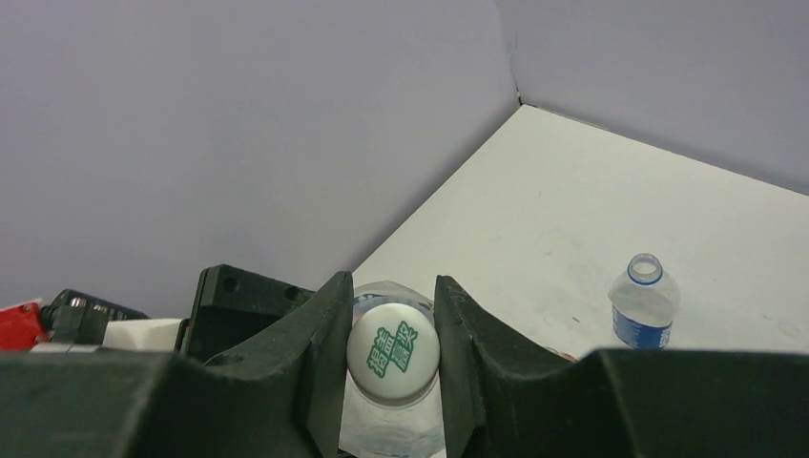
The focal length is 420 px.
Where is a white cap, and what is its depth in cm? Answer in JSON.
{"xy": [391, 350], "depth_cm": 12.4}
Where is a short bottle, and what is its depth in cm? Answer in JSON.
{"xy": [644, 291], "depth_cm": 41.4}
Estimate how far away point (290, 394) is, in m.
0.064
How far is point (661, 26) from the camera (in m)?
0.577
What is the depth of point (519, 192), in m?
0.801
